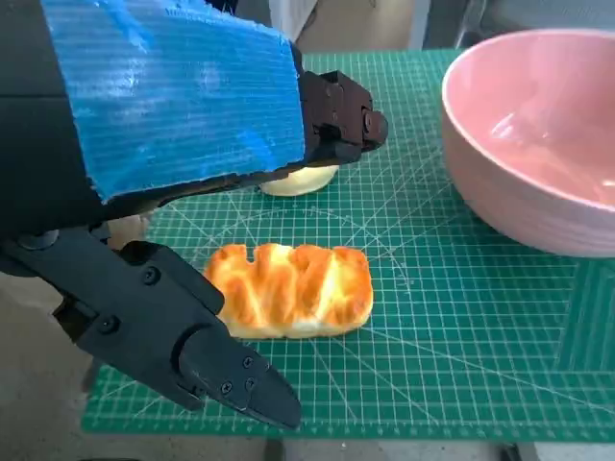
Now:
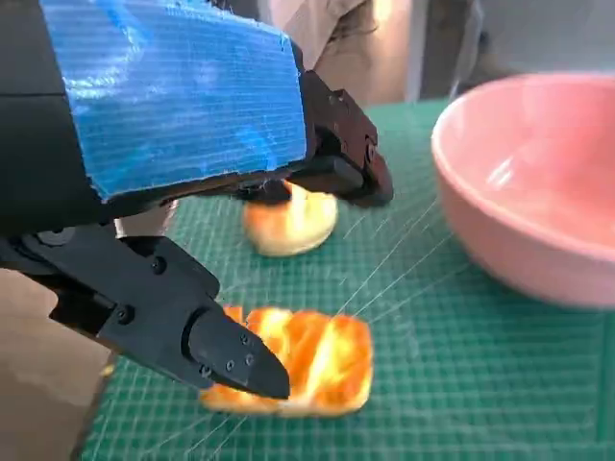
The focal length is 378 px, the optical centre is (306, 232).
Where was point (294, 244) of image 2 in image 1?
[298, 186]
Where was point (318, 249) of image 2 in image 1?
[322, 190]
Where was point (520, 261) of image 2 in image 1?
[511, 211]
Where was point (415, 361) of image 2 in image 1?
[406, 298]
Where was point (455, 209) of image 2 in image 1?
[456, 159]
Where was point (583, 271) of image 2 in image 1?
[567, 221]
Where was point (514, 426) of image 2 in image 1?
[488, 356]
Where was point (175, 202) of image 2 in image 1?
hidden
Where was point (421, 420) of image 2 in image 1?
[407, 348]
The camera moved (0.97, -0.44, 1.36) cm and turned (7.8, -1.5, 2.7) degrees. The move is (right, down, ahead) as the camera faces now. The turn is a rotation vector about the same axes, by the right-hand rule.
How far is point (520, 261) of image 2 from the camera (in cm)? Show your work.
Match in image 1: (511, 211)
Lens distortion: small
With the camera's turn undone = (511, 211) rotated by (-7.8, 1.5, -2.7) degrees = (524, 253)
Shift in y = 253 - 261 = -8 px, too small to triangulate
Estimated depth ≈ 20.6 cm
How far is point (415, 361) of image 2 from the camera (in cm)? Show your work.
Match in image 1: (406, 298)
Lens distortion: small
With the camera's turn undone = (406, 298) rotated by (-7.8, 1.5, -2.7) degrees = (425, 348)
Shift in y = 348 - 361 = -13 px
Pixels from centre = 348 - 232 = 116 px
Depth = (focal length * move down - pixels from centre * move ahead) / shift = (378 * (-0.44) - 116 * 1.36) / (-13) = (-166.32 - 157.76) / (-13) = -324.08 / (-13) = 24.9 cm
